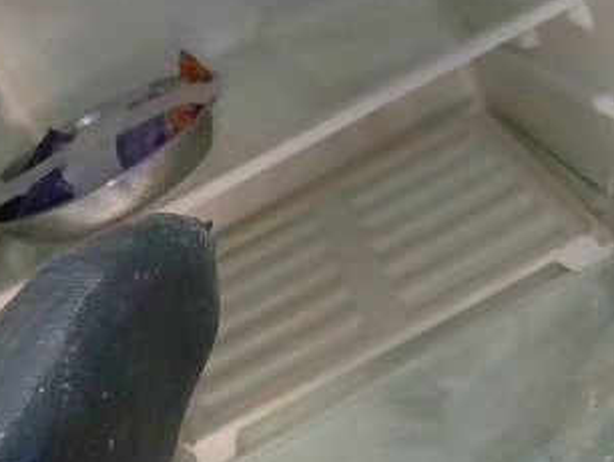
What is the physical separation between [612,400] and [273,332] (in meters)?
0.269

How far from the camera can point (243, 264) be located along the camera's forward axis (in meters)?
0.700

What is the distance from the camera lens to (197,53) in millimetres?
680

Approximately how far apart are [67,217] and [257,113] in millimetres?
122

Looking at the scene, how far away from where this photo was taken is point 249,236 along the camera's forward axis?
2.406 feet

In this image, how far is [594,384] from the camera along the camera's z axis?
599mm

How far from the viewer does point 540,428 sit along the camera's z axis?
60.8 centimetres

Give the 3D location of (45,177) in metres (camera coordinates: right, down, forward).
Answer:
(-0.150, -0.031, 0.500)

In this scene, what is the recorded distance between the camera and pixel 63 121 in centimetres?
68.4

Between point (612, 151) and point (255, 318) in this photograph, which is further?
point (255, 318)

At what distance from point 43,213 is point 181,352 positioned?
0.391m

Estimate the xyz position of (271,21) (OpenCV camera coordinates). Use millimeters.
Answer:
(-27, -172, 677)

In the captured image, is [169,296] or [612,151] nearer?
[169,296]

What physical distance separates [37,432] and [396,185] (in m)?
0.639

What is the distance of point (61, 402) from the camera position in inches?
2.63

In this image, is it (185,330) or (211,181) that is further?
(211,181)

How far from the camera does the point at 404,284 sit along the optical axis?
0.576 metres

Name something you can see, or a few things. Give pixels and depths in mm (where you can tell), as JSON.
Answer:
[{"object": "clear crisper drawer", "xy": [442, 434]}, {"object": "dark dish", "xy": [99, 147], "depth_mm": 491}]
